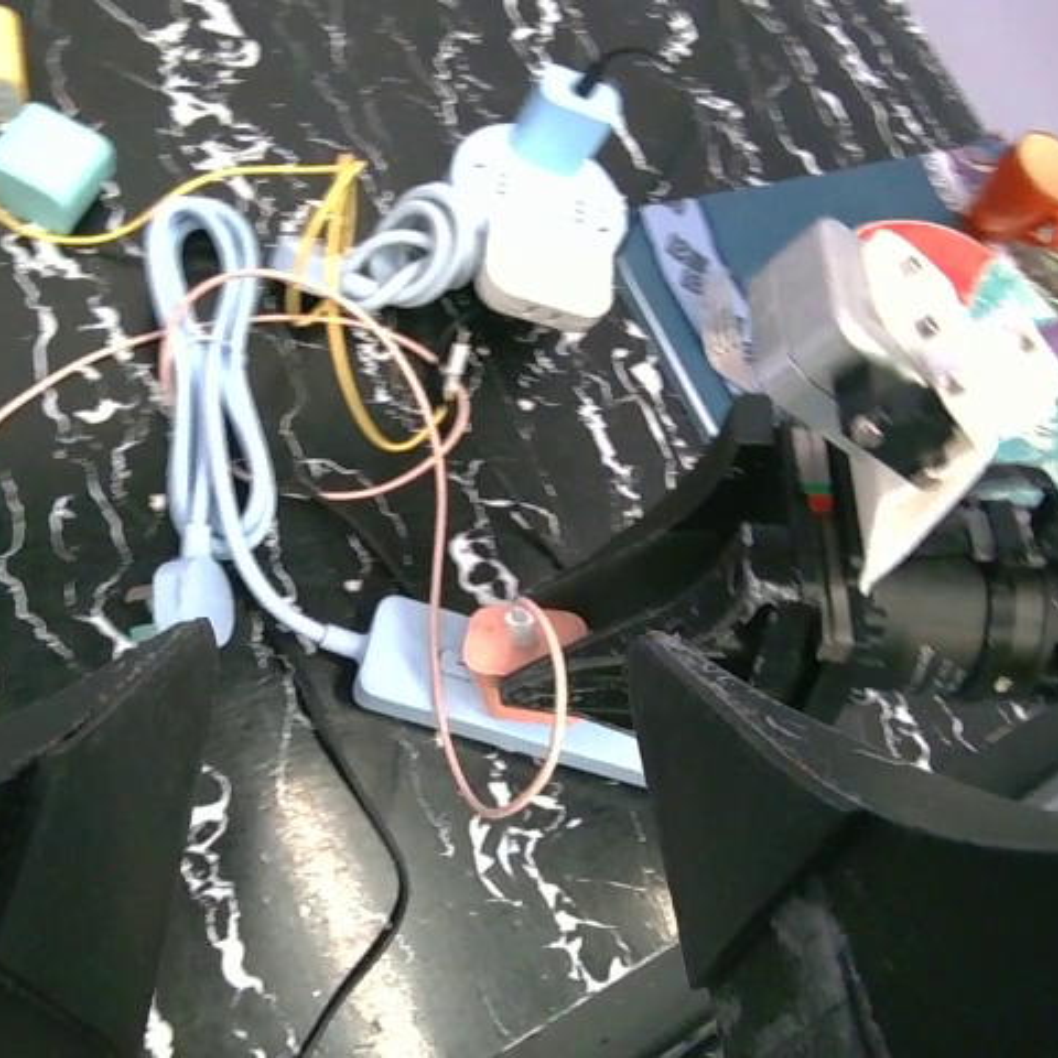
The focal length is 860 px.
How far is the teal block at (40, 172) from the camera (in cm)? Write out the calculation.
Actual size ≈ 5.0 cm
Opposite edges: (11, 214), (75, 122)
Size in the image = √((75 - 11)² + (214 - 122)²) = 112 px
Distance from the camera = focal length × actual size / size in the image = 860 × 5.0 / 112 = 38.4 cm
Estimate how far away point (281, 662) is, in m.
0.359
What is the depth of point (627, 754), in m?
0.364
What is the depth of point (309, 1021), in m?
0.317
